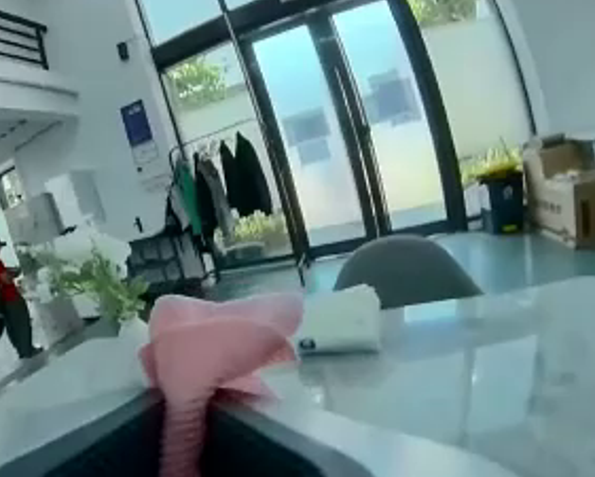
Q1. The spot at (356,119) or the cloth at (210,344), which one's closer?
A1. cloth at (210,344)

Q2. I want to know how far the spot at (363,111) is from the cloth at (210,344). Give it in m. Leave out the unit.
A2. 3.349

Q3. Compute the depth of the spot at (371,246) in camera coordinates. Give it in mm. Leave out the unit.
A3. 850

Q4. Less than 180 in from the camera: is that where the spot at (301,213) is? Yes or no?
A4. yes

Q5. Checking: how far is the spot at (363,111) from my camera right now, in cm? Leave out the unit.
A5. 312.2

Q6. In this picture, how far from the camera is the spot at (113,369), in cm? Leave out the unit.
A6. 54.3

